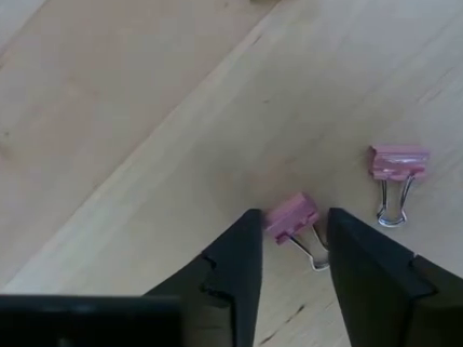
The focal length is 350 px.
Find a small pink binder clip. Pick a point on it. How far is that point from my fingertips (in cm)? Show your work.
Where the fingertips would meet: pixel (286, 224), depth ≈ 11.0 cm
Small pink binder clip: pixel (399, 160), depth ≈ 9.2 cm
Forward = object depth - fingertip depth = 9.2 - 11.0 = -1.8 cm
Right of the fingertips ≈ 2.9 cm
Down from the fingertips ≈ -2.0 cm
Distance = sqrt(forward^2 + right^2 + down^2) = sqrt((-1.8)^2 + 2.9^2 + (-2.0)^2) = 4.0 cm
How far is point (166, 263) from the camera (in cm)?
10.2
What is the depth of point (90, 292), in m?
0.105
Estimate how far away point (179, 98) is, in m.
0.092
